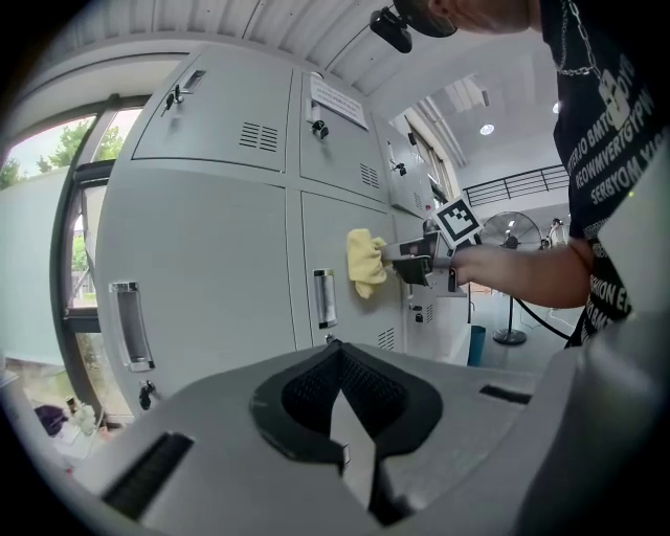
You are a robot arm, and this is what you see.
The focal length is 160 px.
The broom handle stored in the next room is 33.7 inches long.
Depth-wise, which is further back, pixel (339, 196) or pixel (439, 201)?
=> pixel (439, 201)
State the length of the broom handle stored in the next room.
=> The broom handle is 33.7 inches long.
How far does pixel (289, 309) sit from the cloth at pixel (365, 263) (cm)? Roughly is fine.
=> 15
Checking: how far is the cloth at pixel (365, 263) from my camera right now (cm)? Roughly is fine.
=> 27
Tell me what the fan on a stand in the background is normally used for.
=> It is normally used to move air around and cool a room.
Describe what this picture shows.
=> A fisheye view from a gripper shows a person in a black printed shirt using another gripper to hold a yellow cloth against grey metal lockers in a bright room.
